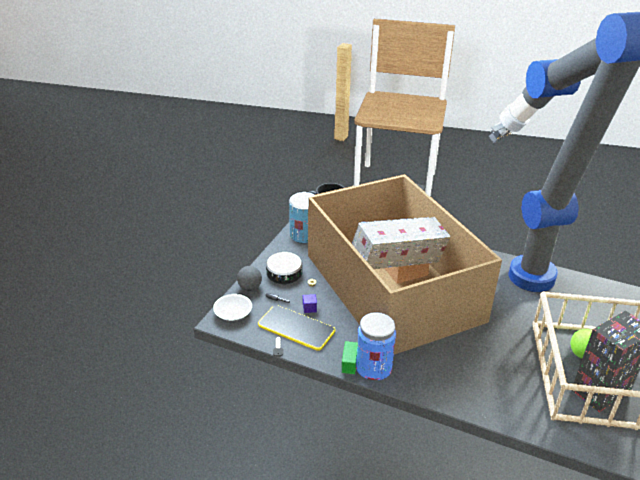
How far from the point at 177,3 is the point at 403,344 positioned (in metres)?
3.555

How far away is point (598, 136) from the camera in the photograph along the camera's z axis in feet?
4.034

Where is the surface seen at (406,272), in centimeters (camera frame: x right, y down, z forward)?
(20.0, 7.5, 149.9)

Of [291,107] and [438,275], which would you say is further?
[291,107]

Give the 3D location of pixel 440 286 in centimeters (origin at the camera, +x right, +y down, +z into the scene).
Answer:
(23.6, 9.1, 127.1)

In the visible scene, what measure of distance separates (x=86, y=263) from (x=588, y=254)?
2378 millimetres

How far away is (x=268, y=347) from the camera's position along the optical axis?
1336 mm

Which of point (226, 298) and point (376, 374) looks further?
point (226, 298)

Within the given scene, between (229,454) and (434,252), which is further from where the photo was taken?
(229,454)

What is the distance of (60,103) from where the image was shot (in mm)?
4485

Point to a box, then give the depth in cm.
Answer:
[401, 242], 137.3 cm

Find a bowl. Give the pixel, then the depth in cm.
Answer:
(232, 307), 143.0 cm

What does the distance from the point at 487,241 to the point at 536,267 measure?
1.755 metres

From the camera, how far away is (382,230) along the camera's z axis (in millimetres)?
1384

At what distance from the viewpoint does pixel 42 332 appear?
2.629 m

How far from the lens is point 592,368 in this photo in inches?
46.80

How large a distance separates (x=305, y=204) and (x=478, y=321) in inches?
19.56

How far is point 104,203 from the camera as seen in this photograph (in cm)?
343.5

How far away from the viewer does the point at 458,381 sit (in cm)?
126.7
